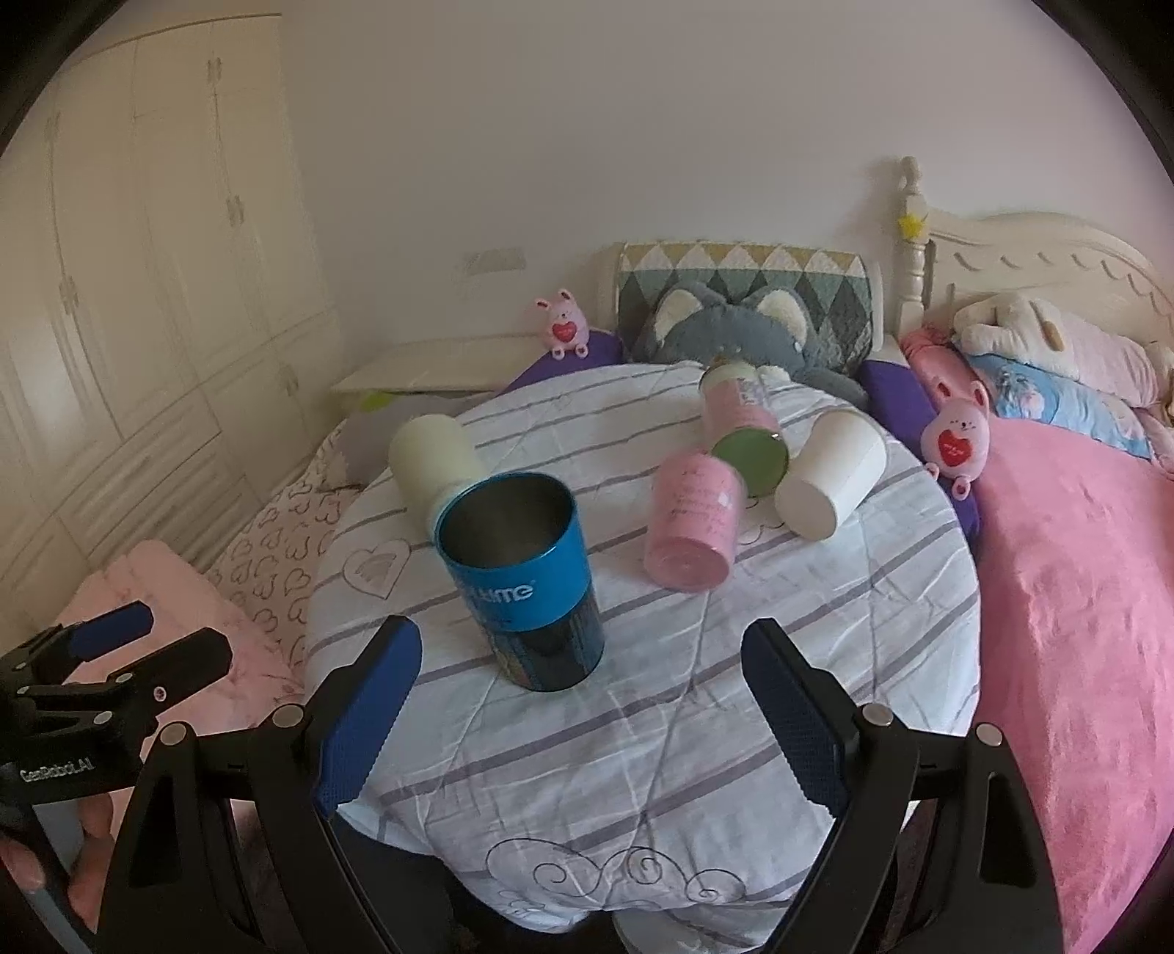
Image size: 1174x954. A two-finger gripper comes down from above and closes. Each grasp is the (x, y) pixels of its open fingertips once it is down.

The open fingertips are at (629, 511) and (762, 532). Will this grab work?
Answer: Yes

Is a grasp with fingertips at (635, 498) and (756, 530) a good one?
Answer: Yes

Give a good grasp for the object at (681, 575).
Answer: [[633, 515], [757, 528]]

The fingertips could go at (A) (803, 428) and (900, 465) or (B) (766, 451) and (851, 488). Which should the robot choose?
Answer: A

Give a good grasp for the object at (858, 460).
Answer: [[795, 450], [878, 487]]

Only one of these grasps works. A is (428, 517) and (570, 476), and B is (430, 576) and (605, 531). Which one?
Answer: B

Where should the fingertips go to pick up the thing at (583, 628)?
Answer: [[432, 588], [601, 531]]

